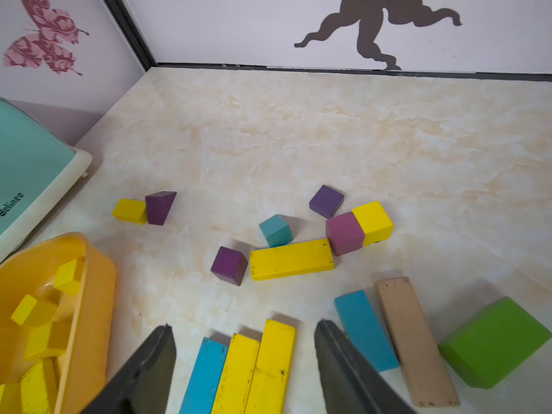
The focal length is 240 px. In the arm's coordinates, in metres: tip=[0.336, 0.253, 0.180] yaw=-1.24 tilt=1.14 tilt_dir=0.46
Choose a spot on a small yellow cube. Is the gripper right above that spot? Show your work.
Small yellow cube: at (372, 221)
Going straight down, the gripper lands at: (294, 373)
Gap right in the image ≈ 0.099 m
Gap up in the image ≈ 0.118 m
Image right, in the arm's axes = (cos(yaw), sin(yaw)) = (cos(-1.24), sin(-1.24)) = (0.325, -0.946)
Image up, in the arm's axes = (-sin(yaw), cos(yaw)) = (0.946, 0.325)
Move = gap right × image right + gap up × image up = 0.099 × (0.325, -0.946) + 0.118 × (0.946, 0.325) = (0.144, -0.055) m
Target = tip + move = (0.336, 0.253) + (0.144, -0.055) = (0.480, 0.198) m
Length of the move = √(0.144² + (-0.055)²) = 0.154 m
Lined up (within 0.02 m)? 0.154 ≥ 0.02, so no
